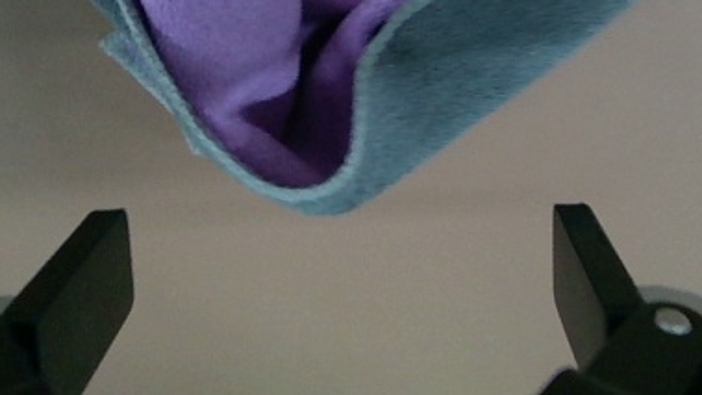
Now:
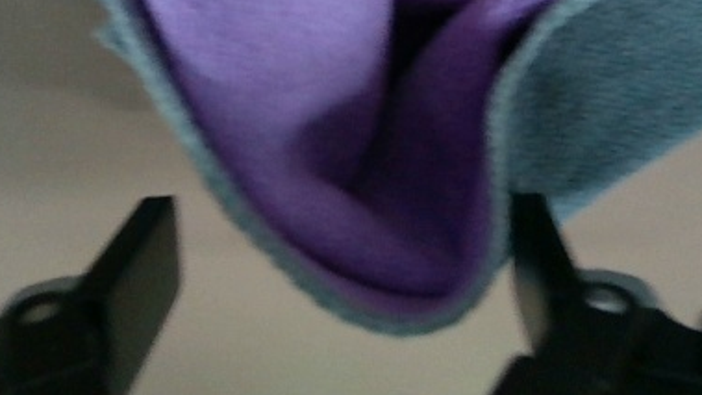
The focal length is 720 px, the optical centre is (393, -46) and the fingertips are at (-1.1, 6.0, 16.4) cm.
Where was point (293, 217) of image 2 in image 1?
[233, 147]
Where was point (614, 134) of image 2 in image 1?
[453, 96]
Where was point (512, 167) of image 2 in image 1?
[379, 117]
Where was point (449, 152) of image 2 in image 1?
[338, 107]
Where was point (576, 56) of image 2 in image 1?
[421, 40]
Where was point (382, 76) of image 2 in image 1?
[296, 58]
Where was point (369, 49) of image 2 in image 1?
[283, 36]
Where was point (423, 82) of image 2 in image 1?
[325, 63]
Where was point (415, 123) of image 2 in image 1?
[320, 92]
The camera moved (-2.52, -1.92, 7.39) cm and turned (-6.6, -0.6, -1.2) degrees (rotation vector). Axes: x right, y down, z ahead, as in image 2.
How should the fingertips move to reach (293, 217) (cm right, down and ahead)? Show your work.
In image 1: (233, 147)
Lens distortion: small
With the camera's turn undone = (233, 147) rotated by (6.6, 0.6, 1.2) degrees = (241, 57)
Parallax in y = 57 - 217 = -160 px
Pixels from centre = 57 - (-46) = 103 px
Depth = (focal length × move down - pixels from centre × move ahead) / parallax = (720 × (-1.92) - 103 × 7.39) / (-160) = (-1382.4 - 761.17) / (-160) = -2143.57 / (-160) = 13.4 cm
Right of the camera = (x - centre x) × depth / focal length = (293 - 393) × 13.4 / 720 = -1.9 cm
Down from the camera = (y - centre y) × depth / focal length = (217 - (-46)) × 13.4 / 720 = 4.9 cm
Offset = (right, down, depth) - fingertips = (-1.9, 4.9, 13.4) - (-1.1, 6.0, 16.4) = (-0.8, -1.1, -3.0) cm
Between the fingers? maybe
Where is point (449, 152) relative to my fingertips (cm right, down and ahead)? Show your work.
In image 1: (338, 107)
Lens distortion: small
With the camera's turn undone = (338, 107) rotated by (6.6, 0.6, 1.2) degrees = (344, 21)
Parallax in y = 21 - 152 = -131 px
Pixels from centre = 21 - (-46) = 67 px
Depth = (focal length × move down - pixels from centre × move ahead) / parallax = (720 × (-1.92) - 67 × 7.39) / (-131) = (-1382.4 - 495.13) / (-131) = -1877.53 / (-131) = 14.3 cm
Right of the camera = (x - centre x) × depth / focal length = (449 - 393) × 14.3 / 720 = 1.1 cm
Down from the camera = (y - centre y) × depth / focal length = (152 - (-46)) × 14.3 / 720 = 3.9 cm
Offset = (right, down, depth) - fingertips = (1.1, 3.9, 14.3) - (-1.1, 6.0, 16.4) = (2.2, -2.1, -2.1) cm
Between the fingers? no
